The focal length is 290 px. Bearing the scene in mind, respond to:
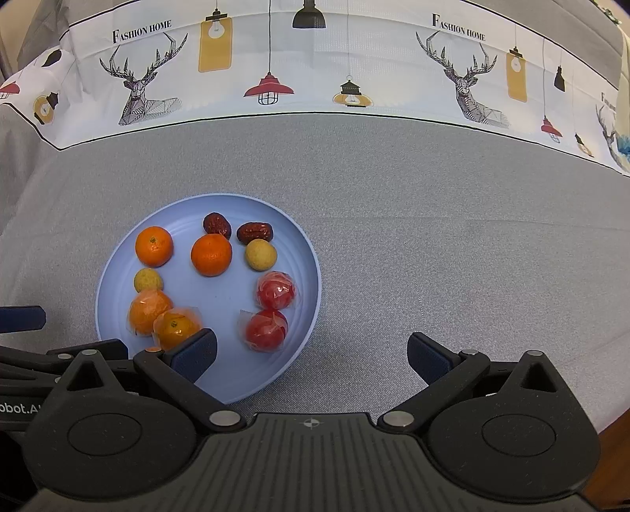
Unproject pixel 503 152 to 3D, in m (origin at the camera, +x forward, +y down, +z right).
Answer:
(0.394, -0.188, 0.321)

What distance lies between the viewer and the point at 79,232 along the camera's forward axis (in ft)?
0.913

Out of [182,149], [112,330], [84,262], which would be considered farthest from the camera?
[182,149]

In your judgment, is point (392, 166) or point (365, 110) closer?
point (392, 166)

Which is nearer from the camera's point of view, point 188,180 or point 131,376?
point 131,376

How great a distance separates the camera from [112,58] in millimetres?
371

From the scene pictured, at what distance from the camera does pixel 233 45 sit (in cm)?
40.2

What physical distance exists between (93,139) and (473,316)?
2.032 ft

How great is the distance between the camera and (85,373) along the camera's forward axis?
6.8cm

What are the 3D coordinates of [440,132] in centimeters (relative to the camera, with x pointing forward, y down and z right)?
(40.1, -20.8, 20.3)

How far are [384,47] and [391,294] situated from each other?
0.453 meters

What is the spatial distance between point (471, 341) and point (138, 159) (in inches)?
18.15

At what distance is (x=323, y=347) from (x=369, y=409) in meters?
0.061

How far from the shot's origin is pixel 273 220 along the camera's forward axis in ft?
0.876

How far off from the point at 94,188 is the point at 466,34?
2.332 feet

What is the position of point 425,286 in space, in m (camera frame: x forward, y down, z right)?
(0.257, 0.020, 0.103)

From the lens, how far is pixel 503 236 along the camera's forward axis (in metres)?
0.294

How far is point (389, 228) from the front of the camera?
11.50 inches

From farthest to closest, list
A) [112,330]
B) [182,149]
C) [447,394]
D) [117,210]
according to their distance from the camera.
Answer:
[182,149] → [117,210] → [112,330] → [447,394]

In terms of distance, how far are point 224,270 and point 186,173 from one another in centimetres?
16.9

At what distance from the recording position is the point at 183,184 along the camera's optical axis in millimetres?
324

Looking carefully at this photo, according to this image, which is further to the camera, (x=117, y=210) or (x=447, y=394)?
(x=117, y=210)

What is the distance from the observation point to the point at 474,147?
15.30 inches
